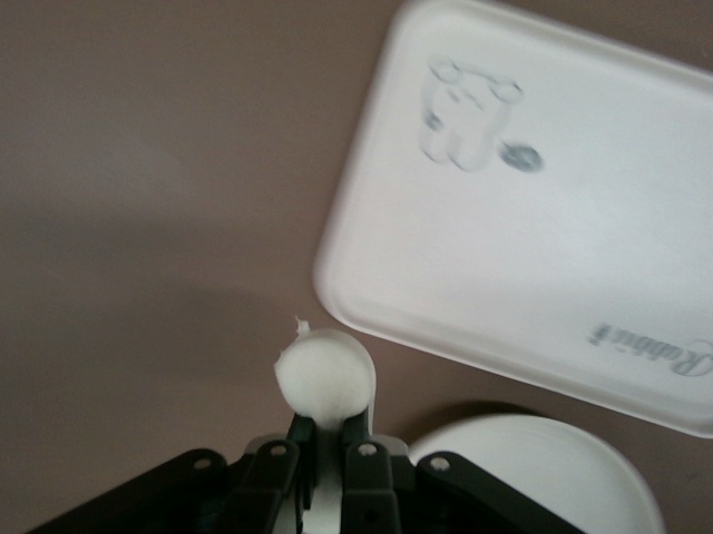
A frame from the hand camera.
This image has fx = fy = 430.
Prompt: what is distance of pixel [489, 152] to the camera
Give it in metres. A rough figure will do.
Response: It's about 0.28 m away.

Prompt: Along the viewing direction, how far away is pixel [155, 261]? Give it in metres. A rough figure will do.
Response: The depth is 0.29 m.

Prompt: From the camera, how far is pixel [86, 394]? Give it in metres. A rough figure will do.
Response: The depth is 0.30 m.

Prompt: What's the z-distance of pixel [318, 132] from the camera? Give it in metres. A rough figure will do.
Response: It's about 0.28 m away.

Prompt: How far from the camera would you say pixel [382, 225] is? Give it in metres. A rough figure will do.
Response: Looks like 0.28 m.

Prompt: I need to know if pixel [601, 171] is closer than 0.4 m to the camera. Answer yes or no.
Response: yes

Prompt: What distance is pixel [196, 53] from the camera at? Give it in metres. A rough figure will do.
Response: Estimated at 0.28 m.

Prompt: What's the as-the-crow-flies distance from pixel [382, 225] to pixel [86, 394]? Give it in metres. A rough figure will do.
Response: Roughly 0.24 m in a straight line.

